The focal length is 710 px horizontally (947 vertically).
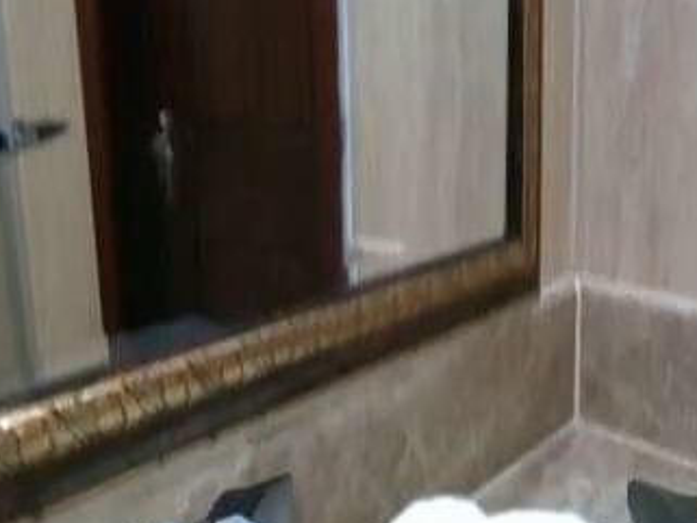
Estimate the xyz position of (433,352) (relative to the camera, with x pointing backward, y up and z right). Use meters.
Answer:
(-0.562, -0.055, 0.068)

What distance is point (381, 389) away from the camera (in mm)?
522

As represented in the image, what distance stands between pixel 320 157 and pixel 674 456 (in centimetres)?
52.8

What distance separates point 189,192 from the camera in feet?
4.493

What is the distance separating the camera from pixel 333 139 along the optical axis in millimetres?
968

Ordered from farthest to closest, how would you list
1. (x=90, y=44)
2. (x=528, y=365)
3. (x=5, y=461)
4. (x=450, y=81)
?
(x=90, y=44)
(x=450, y=81)
(x=528, y=365)
(x=5, y=461)

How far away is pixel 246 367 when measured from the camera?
1.413ft

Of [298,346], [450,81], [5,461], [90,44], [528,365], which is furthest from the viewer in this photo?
[90,44]

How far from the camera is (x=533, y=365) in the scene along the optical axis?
66.6 cm

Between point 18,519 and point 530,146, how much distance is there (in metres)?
0.444

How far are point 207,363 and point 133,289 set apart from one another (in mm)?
1063

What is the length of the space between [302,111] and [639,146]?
0.535 meters

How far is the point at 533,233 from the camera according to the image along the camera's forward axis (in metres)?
0.633

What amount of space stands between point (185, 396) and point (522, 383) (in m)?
0.355

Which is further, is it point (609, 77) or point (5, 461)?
point (609, 77)

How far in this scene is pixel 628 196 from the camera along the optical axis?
2.228ft

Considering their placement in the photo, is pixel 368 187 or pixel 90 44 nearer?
pixel 368 187

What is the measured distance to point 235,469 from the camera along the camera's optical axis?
43.9 cm

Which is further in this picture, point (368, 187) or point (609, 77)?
point (368, 187)

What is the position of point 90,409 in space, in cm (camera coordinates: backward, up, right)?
(-36.7, -5.5, -12.8)

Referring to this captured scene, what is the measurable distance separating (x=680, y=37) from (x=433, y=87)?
11.77 inches

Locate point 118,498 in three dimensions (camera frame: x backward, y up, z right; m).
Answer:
(-0.392, -0.095, -0.122)

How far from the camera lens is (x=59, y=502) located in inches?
14.62
